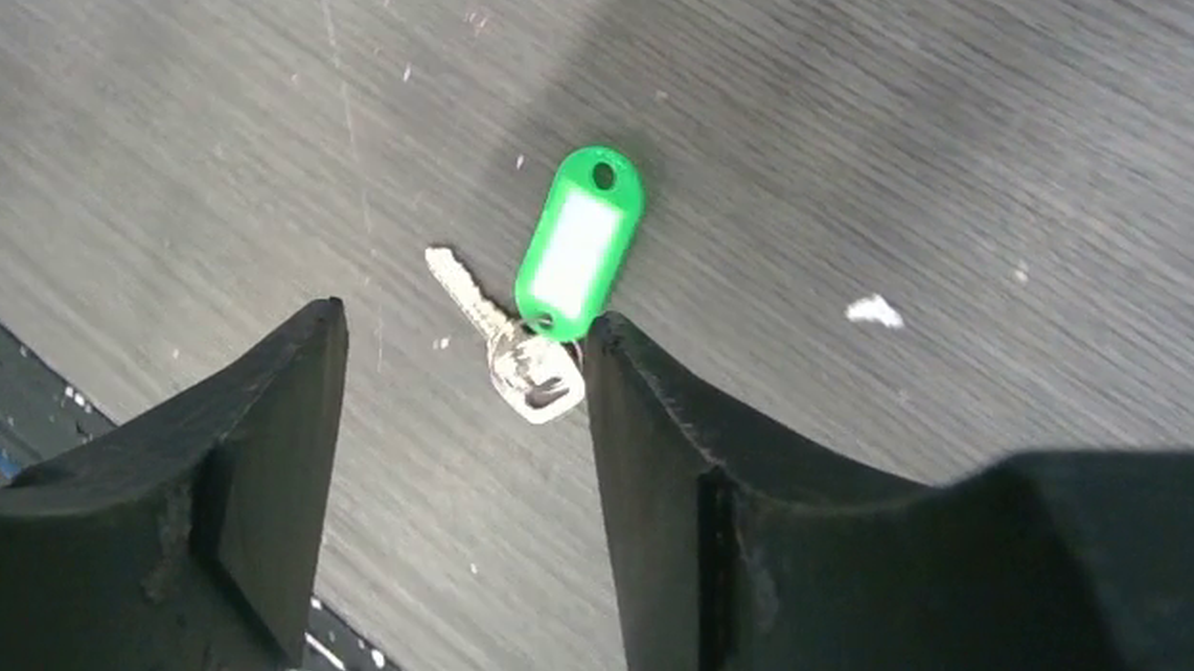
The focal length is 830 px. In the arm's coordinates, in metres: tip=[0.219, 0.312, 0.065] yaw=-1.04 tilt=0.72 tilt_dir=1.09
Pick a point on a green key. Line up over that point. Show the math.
Green key: pixel (598, 194)
Where the gripper would land: (541, 263)
Offset right in the image ≈ 0.013 m
Offset up in the image ≈ 0.017 m
Image right, in the arm's axes = (cos(yaw), sin(yaw)) = (cos(-1.04), sin(-1.04)) = (0.506, -0.862)
Image up, in the arm's axes = (-sin(yaw), cos(yaw)) = (0.862, 0.506)
Move = offset right × image right + offset up × image up = 0.013 × (0.506, -0.862) + 0.017 × (0.862, 0.506) = (0.021, -0.003) m
New position = tip + move = (0.219, 0.312) + (0.021, -0.003) = (0.240, 0.309) m
Distance to move = √(0.021² + (-0.003)²) = 0.021 m
Lined up already (within 0.02 m)? 0.021 ≥ 0.02, so no
